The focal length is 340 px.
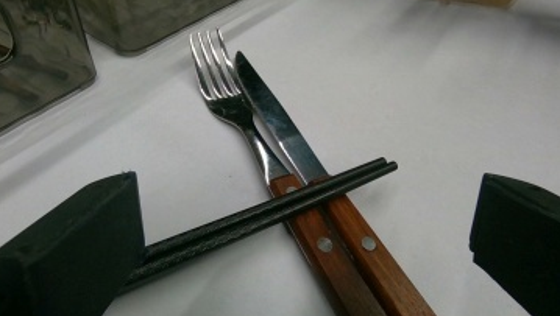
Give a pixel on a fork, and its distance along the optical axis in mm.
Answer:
(237, 111), 184 mm

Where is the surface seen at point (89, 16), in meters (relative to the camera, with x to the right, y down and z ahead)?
(-0.112, -0.083, 0.197)

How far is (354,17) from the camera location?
0.288m

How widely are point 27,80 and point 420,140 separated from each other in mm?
204

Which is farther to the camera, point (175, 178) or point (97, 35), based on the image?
point (97, 35)

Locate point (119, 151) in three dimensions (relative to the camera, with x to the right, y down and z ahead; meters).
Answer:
(-0.076, -0.003, 0.159)

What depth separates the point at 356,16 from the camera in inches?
11.41

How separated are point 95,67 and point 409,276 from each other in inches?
7.80

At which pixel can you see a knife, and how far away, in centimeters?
(289, 140), 17.2 centimeters

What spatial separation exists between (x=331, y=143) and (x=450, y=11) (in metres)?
0.238

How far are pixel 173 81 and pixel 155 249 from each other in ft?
0.365

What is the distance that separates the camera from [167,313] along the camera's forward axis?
0.385 feet

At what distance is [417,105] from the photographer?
0.220 metres

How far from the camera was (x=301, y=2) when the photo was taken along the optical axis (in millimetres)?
291

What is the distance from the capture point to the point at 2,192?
0.137m

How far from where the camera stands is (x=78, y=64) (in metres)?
0.173

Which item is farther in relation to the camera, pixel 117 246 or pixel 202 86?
pixel 202 86

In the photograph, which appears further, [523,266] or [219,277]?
[219,277]

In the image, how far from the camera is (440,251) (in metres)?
0.151
